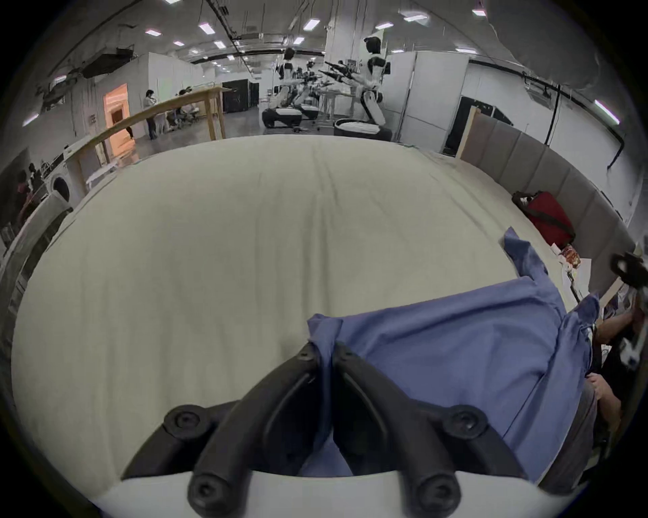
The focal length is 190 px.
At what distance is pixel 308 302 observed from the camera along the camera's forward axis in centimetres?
17.1

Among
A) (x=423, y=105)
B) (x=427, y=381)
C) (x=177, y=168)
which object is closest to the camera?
(x=427, y=381)

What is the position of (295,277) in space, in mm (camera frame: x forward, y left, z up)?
(188, 28, -18)

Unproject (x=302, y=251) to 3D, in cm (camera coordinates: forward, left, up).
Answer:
(21.4, 2.5, 0.9)

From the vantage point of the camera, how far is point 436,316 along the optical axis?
156 mm

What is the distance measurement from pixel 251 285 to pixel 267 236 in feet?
0.241

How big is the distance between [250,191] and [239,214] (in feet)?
0.238

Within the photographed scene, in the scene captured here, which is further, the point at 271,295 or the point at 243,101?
the point at 243,101

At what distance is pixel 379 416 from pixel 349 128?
2450mm

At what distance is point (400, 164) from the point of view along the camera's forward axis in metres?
0.513

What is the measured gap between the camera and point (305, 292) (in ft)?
0.584

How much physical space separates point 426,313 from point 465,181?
2.237 feet

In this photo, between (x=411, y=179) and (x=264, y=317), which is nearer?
(x=264, y=317)

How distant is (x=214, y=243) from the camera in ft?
0.688

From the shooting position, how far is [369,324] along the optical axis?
0.152 metres

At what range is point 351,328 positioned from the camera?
0.146 meters

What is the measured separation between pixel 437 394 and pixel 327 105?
457.9cm

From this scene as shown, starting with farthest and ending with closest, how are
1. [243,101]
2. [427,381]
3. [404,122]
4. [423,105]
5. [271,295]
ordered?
1. [243,101]
2. [404,122]
3. [423,105]
4. [271,295]
5. [427,381]

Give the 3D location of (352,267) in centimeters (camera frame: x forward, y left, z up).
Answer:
(20.6, -3.1, -0.9)

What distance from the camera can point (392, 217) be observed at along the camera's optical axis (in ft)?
0.940

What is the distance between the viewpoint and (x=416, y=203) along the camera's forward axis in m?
0.335

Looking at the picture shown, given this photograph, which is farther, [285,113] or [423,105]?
[285,113]

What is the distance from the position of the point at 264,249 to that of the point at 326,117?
4834 mm
